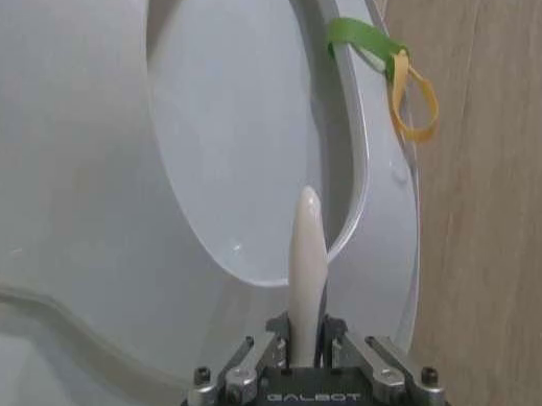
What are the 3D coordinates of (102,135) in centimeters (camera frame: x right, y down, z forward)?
(-9.0, -2.7, 18.8)

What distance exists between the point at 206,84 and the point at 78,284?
17.4cm

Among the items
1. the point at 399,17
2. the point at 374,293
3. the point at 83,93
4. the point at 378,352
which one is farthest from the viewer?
the point at 399,17

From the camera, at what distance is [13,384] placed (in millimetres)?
191

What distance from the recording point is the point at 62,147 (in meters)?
0.178

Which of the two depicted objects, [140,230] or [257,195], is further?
[257,195]

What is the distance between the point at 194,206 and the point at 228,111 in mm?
80

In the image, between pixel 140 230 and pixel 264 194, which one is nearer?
pixel 140 230

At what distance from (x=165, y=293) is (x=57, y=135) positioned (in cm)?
8.9

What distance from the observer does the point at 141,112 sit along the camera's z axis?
0.650ft

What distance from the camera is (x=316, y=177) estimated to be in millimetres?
369

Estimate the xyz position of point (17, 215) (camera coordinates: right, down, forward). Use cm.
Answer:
(-12.5, 0.5, 17.3)

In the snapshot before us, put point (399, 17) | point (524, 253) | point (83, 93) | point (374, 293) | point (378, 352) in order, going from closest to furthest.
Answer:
1. point (378, 352)
2. point (83, 93)
3. point (374, 293)
4. point (524, 253)
5. point (399, 17)

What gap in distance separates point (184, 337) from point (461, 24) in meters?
0.762

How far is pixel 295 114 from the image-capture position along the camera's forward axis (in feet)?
1.213

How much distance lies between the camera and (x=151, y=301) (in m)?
0.214

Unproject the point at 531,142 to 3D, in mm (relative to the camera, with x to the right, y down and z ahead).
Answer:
(433, -76, 532)

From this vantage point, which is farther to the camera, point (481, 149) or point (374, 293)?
point (481, 149)

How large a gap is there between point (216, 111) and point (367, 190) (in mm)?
148

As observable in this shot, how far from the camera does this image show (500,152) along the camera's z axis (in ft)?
1.850

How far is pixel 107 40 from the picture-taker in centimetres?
19.3

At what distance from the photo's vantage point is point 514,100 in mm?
572
